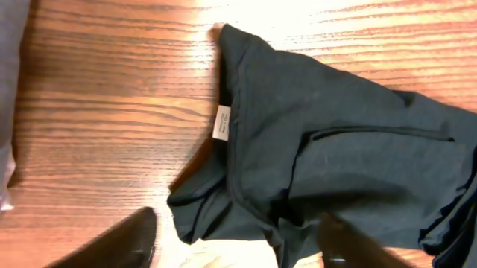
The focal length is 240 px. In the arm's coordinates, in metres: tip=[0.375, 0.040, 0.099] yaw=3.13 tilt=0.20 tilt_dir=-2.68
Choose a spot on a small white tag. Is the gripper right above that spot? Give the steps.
Small white tag: pixel (222, 120)
Going straight down, the gripper lands at: (215, 129)
Gap right in the picture ≈ 0.006 m
Gap up in the picture ≈ 0.006 m
Picture right, in the arm's axes = (cos(yaw), sin(yaw)) = (cos(3.13), sin(3.13)) = (-1.000, 0.012)
Picture up, in the arm's axes = (-sin(yaw), cos(yaw)) = (-0.012, -1.000)
Move = gap right × picture right + gap up × picture up = 0.006 × (-1.000, 0.012) + 0.006 × (-0.012, -1.000) = (-0.006, -0.006) m
Target = tip + move = (0.375, 0.040) + (-0.006, -0.006) = (0.369, 0.034) m
Length of the move = √((-0.006)² + (-0.006)²) = 0.008 m
Lined up (within 0.02 m)? 0.008 < 0.02, so yes
